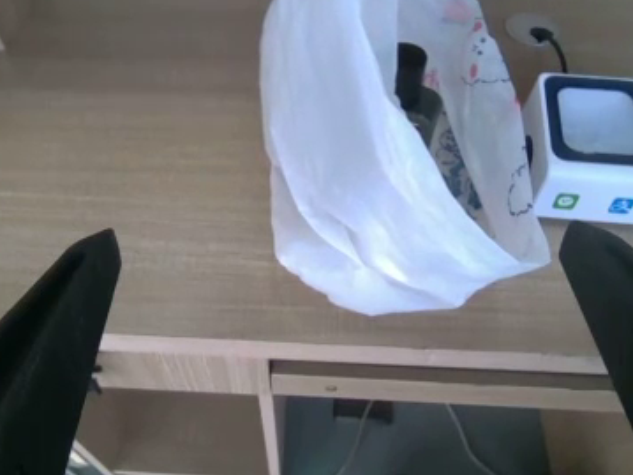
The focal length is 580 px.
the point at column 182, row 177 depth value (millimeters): 512
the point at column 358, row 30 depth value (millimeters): 369
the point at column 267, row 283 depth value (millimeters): 448
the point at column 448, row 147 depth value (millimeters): 528
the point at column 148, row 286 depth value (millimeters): 440
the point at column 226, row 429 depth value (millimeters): 956
